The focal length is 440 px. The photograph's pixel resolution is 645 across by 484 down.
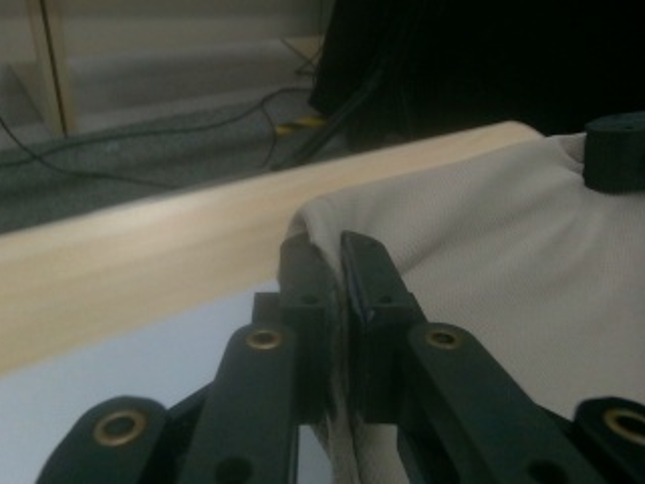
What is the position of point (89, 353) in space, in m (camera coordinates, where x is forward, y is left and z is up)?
(0.188, 0.105, -0.051)

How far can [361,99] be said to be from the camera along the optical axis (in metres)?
1.410

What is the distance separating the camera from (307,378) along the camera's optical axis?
7.9cm

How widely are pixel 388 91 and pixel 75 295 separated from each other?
52.61 inches

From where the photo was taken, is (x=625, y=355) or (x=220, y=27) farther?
(x=220, y=27)

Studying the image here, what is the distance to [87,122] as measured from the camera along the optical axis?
1.345 meters

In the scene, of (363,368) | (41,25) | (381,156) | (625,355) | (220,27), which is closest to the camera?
(363,368)

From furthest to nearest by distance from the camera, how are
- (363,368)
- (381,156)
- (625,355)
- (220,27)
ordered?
(220,27)
(381,156)
(625,355)
(363,368)

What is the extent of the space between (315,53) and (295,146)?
0.754 metres

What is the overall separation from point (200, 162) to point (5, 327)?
1.224 m

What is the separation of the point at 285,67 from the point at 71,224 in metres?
1.873

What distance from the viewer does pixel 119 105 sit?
145.5cm

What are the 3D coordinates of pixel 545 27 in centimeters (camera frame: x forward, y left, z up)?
(107.7, -52.6, 51.0)

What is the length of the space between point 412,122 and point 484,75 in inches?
10.74

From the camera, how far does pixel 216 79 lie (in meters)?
1.745

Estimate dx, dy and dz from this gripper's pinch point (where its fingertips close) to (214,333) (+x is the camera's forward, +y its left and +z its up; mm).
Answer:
(100, 54, -39)

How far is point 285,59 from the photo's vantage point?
6.650 feet

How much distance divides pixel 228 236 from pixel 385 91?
1.252 meters

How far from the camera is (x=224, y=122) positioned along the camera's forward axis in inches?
61.28

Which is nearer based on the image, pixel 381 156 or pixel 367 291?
pixel 367 291

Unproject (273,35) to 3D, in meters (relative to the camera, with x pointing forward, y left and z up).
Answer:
(1.570, 0.181, 0.751)

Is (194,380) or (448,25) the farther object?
(448,25)

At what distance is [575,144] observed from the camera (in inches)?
7.04

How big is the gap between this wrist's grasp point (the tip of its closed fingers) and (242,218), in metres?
0.203

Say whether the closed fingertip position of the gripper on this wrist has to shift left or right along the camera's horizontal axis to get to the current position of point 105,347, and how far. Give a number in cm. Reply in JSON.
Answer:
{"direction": "left", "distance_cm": 10.0}

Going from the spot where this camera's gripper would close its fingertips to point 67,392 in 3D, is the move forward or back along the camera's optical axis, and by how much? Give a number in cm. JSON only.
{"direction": "forward", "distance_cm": 6.2}

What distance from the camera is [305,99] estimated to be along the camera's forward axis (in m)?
1.817
